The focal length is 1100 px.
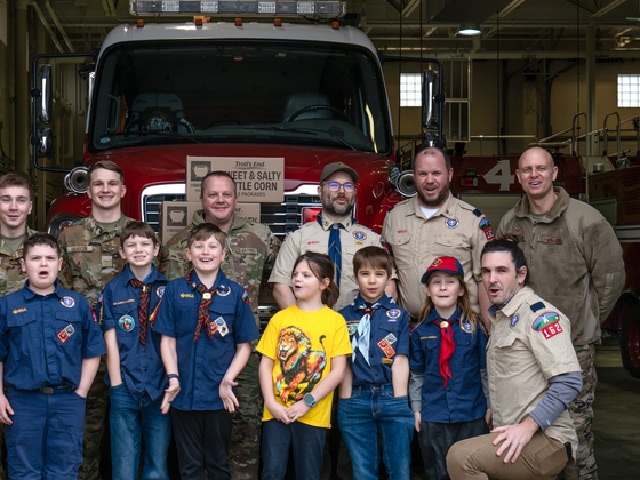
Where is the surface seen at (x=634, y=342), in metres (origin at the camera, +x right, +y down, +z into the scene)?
(3.67, 1.20, 13.18)

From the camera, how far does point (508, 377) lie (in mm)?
4828

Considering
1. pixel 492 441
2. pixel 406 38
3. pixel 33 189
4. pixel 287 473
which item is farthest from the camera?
pixel 406 38

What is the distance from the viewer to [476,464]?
474 centimetres

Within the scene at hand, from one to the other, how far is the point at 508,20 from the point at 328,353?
18.7 m

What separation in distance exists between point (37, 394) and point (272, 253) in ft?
4.79

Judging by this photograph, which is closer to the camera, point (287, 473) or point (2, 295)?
point (2, 295)

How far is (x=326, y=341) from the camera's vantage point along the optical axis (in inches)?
196

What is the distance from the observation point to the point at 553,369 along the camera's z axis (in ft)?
15.4

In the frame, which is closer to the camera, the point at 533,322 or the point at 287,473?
the point at 533,322

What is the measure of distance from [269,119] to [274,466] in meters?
2.79

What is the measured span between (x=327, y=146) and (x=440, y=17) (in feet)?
20.5

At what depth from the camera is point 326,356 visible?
498 cm

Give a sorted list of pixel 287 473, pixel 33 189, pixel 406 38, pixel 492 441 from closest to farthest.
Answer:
pixel 492 441, pixel 33 189, pixel 287 473, pixel 406 38

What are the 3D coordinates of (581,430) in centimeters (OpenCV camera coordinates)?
(129, 95, 556)

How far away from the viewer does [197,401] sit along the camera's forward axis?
4986mm

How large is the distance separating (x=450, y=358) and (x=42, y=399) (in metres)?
1.87

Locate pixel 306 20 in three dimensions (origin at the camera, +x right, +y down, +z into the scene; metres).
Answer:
(-0.10, -1.57, 7.92)

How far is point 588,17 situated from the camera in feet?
73.3

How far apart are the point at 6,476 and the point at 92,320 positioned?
49.7 inches

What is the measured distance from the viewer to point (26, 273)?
5.01 meters

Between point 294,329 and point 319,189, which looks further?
point 319,189

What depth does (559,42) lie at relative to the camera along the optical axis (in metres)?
26.2
